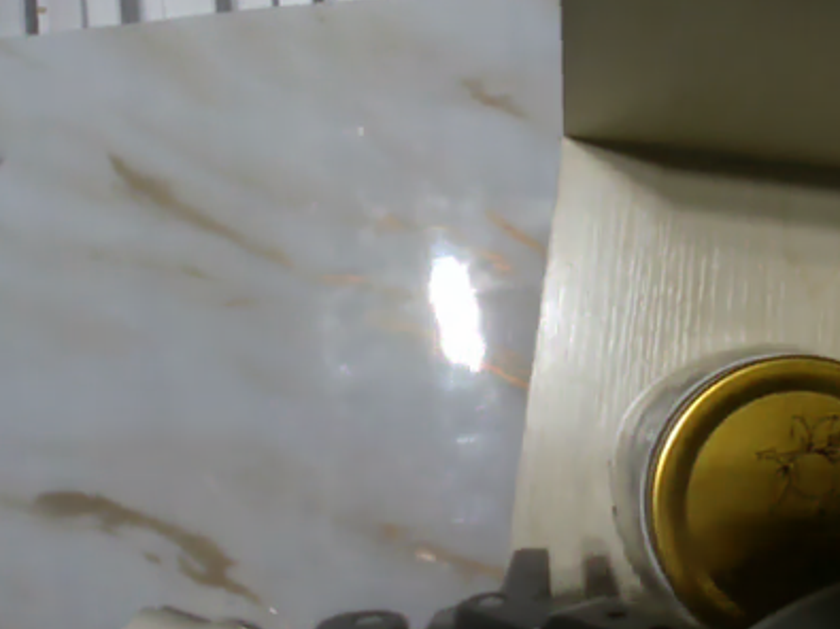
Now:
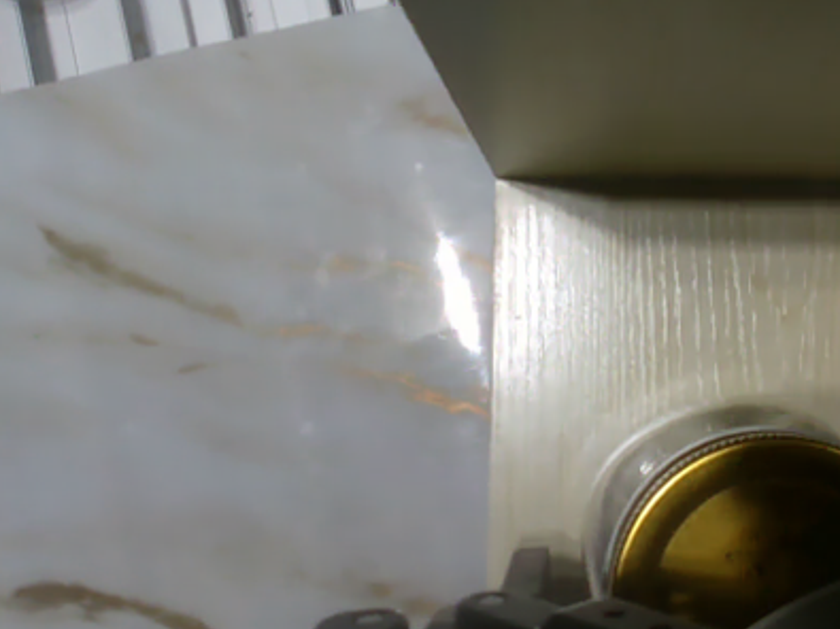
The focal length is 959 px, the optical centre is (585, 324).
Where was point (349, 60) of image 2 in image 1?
[418, 36]
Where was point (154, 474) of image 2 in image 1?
[188, 399]
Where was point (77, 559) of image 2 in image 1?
[105, 472]
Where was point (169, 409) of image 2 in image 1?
[210, 339]
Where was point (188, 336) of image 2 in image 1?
[236, 273]
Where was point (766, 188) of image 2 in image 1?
[806, 173]
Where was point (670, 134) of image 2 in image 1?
[736, 102]
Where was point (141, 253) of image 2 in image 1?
[202, 191]
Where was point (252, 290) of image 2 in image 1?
[302, 236]
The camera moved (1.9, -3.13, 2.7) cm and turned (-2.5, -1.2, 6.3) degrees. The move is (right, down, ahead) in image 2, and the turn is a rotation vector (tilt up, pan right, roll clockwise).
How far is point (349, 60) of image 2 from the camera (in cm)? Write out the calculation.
Match in image 1: (418, 36)
Lens distortion: small
Without the rotation = (418, 36) rotated by (2.5, 1.2, -6.3) degrees = (403, 10)
Parallax in x = 403 - 349 = 54 px
Pixels from centre = 403 - 585 = -182 px
Depth = (focal length * move right - pixels from centre * move ahead) / parallax = (959 * 1.9 - (-182) * 2.7) / 54 = (1822.1 - (-491.4)) / 54 = 2313.5 / 54 = 42.8 cm
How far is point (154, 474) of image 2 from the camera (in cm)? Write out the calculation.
Match in image 1: (188, 399)
Lens distortion: small
Without the rotation = (188, 399) rotated by (2.5, 1.2, -6.3) degrees = (221, 398)
Parallax in y = 398 - 474 = -76 px
Pixels from centre = 398 - 324 = 74 px
Depth = (focal length * move down - pixels from centre * move ahead) / parallax = (959 * (-3.13) - 74 * 2.7) / (-76) = (-3001.67 - 199.8) / (-76) = -3201.47 / (-76) = 42.1 cm
